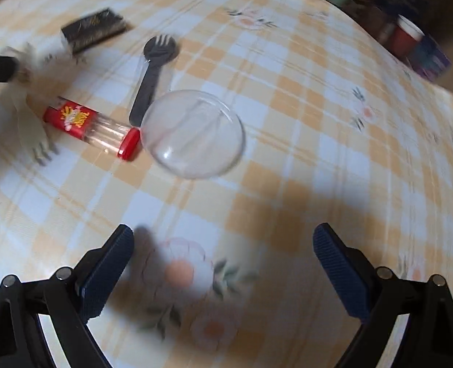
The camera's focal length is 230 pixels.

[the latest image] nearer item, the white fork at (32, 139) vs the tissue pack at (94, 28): The white fork
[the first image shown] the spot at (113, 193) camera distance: 12.3 centimetres
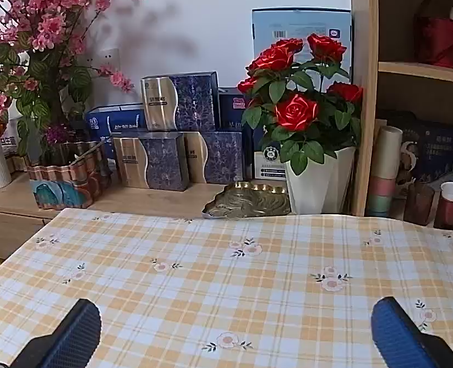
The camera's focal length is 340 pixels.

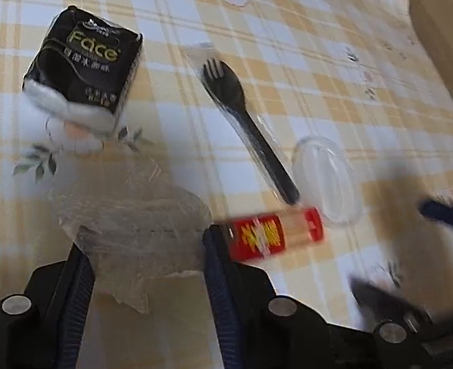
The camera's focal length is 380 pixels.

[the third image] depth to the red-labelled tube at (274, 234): 20.1 centimetres
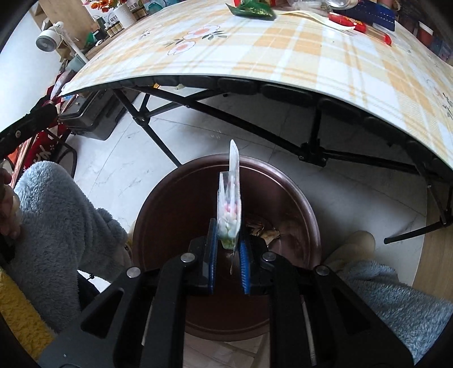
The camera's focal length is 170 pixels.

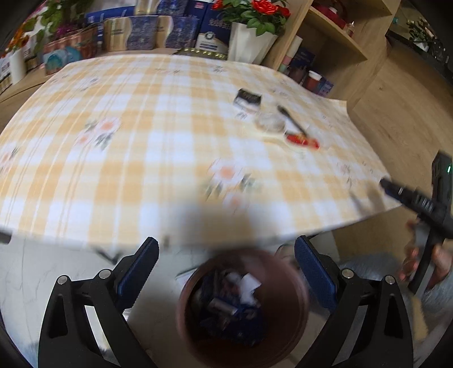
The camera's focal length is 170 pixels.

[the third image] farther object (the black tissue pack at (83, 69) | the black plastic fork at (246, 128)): The black plastic fork
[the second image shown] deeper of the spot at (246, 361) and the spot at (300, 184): The spot at (300, 184)
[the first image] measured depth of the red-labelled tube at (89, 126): 12.6 centimetres
